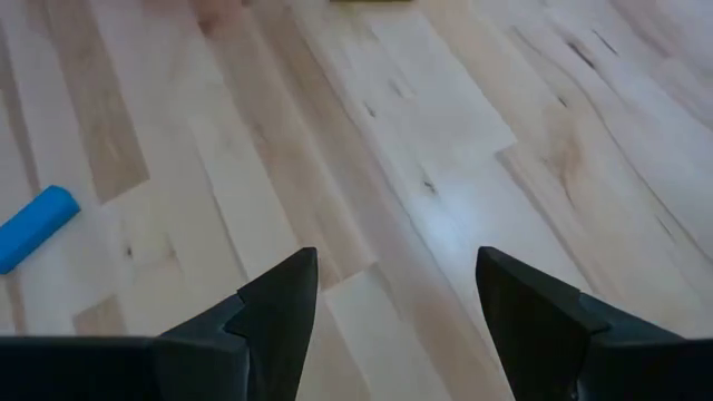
if the hand moves 270 mm straight ahead, does it still fall short of the blue block at x=30, y=227
(Y/N) N
Relative to the hand, does the blue block at x=30, y=227 fall on the left or right? Left!
